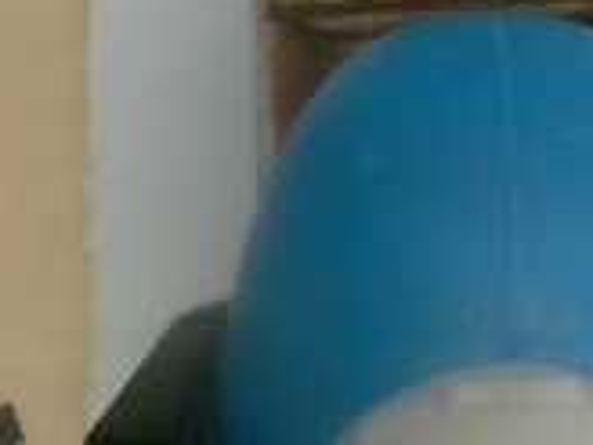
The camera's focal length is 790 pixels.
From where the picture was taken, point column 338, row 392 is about 2.8 in away.
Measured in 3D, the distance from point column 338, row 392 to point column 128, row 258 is 12.6 in.
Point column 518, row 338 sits 2.6 in from the camera.
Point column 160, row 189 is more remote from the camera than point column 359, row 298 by 12.0 in.
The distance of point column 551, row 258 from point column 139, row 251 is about 12.8 in.
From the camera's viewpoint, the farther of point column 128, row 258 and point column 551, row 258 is point column 128, row 258.
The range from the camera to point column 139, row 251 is 14.9 in.
